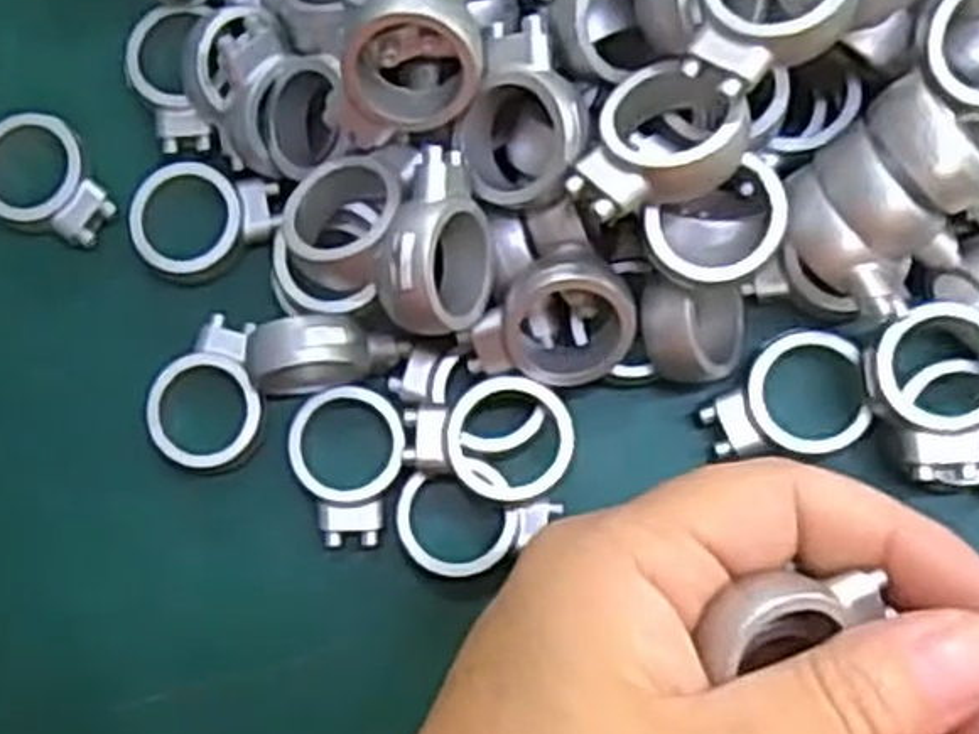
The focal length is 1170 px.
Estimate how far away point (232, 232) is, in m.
0.26
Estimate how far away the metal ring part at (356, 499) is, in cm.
24.9
